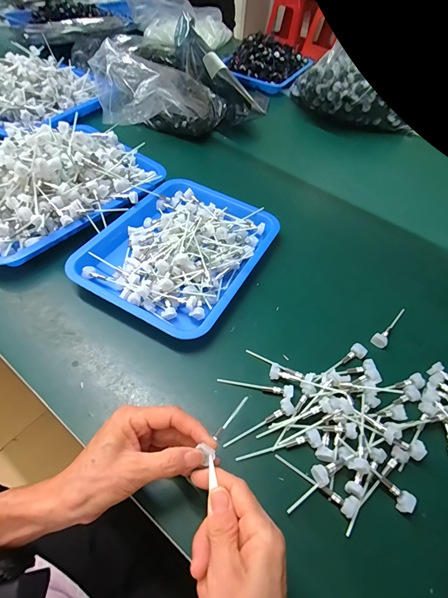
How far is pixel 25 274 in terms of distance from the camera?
46.2 centimetres

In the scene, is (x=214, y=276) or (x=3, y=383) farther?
(x=3, y=383)

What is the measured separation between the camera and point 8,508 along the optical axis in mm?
237

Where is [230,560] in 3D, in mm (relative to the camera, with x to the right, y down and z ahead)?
(4, 172, 211)

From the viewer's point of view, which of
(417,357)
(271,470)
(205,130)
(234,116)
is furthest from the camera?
(234,116)

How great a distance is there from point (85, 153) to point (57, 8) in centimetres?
91.0

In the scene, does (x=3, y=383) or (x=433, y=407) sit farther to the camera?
(x=3, y=383)

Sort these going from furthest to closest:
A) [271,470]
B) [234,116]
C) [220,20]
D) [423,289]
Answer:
1. [220,20]
2. [234,116]
3. [423,289]
4. [271,470]

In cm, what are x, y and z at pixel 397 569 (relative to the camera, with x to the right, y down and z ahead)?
(15.9, 24.8, 29.3)

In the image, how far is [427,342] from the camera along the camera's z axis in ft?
1.44

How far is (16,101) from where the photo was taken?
67.8 cm

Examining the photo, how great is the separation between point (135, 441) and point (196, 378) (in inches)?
5.00

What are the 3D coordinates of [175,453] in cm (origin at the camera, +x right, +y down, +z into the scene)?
(-3.9, 12.5, 26.0)

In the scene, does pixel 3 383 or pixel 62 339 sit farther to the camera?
pixel 3 383

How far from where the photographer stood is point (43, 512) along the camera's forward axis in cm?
23.1

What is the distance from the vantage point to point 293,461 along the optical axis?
0.34 meters

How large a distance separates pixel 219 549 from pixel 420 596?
0.21 meters

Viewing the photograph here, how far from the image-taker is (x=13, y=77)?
2.251ft

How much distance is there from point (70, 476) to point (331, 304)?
0.38m

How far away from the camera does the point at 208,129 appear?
2.392ft

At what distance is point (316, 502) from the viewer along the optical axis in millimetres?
315

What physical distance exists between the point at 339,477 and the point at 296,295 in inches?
9.49

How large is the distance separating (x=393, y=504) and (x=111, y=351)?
0.35 meters
